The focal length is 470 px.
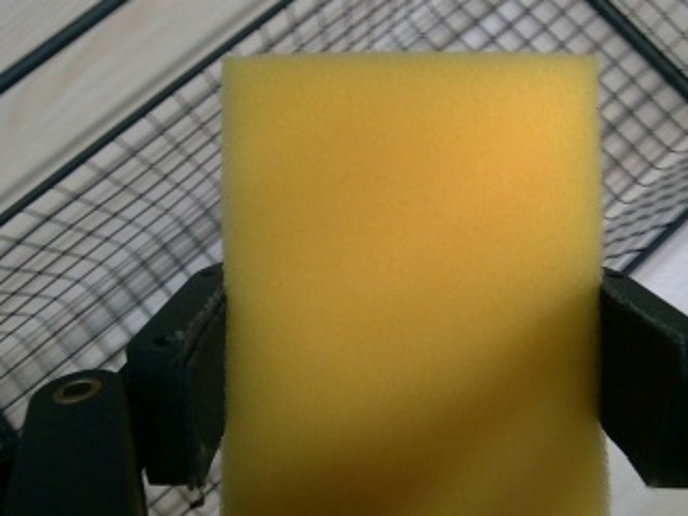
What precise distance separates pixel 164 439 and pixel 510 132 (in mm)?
72

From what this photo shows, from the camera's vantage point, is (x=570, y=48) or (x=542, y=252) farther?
(x=570, y=48)

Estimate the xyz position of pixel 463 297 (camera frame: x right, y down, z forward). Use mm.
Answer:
(20, 7, 78)

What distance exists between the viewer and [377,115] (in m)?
0.077

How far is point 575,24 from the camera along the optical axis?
9.38 inches

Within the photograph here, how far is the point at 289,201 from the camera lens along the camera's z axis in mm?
79

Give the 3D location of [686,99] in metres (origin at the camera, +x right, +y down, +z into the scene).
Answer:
(0.176, -0.081, 0.231)

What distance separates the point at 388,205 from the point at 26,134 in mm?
243

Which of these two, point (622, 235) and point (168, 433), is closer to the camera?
point (168, 433)

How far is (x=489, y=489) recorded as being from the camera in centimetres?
7.8

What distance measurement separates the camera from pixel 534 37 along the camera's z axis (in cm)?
23.8

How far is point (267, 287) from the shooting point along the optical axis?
79mm

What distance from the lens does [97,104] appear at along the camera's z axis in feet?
0.802

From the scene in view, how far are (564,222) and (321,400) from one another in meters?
0.051

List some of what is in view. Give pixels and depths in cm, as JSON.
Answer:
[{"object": "sponge", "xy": [413, 291], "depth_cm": 7.8}]

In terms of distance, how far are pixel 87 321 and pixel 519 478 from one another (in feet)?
0.705

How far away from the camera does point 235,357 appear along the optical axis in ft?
0.264

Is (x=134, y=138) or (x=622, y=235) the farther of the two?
(x=134, y=138)
